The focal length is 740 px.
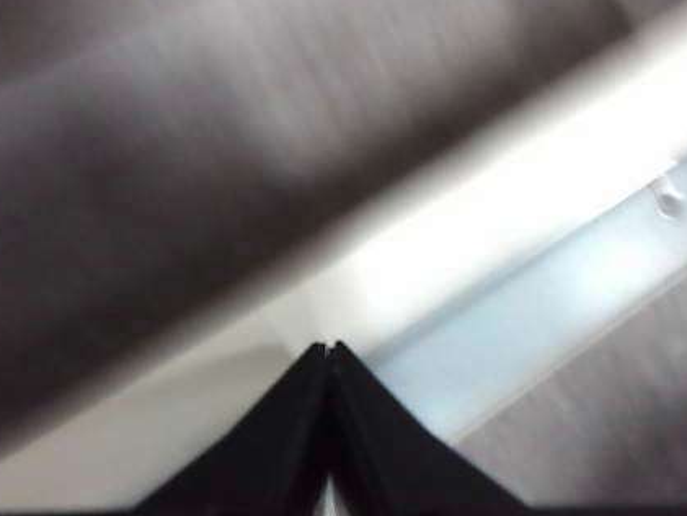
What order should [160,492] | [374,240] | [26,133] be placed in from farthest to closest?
1. [374,240]
2. [26,133]
3. [160,492]

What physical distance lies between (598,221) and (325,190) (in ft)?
0.26

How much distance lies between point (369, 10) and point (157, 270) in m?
0.09

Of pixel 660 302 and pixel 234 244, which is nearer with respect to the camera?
pixel 234 244

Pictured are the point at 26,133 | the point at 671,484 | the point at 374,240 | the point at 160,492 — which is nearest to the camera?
the point at 160,492

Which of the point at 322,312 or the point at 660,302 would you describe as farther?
the point at 660,302

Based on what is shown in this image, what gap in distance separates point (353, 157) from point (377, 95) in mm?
18

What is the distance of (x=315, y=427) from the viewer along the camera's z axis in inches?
4.14

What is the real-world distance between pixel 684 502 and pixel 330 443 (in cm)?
13.8

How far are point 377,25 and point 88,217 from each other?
8.9 cm

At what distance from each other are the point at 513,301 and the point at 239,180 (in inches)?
3.12

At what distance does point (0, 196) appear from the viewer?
0.16 metres

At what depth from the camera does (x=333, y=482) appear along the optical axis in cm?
11.8

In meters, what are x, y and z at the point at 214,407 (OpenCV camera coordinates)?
(-0.030, 0.035, 0.174)

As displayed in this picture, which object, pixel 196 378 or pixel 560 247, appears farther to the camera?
pixel 560 247

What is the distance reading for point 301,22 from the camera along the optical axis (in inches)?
7.34

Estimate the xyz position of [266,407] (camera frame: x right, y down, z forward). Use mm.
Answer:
(-11, 21, 105)

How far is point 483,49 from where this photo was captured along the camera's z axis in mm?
202

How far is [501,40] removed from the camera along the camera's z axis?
0.668 feet

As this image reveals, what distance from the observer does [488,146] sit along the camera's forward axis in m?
0.20

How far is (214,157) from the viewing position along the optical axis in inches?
6.99

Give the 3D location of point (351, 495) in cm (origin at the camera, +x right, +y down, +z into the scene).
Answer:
(0.1, 3.2, 10.3)

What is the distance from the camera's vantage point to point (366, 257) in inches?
7.37
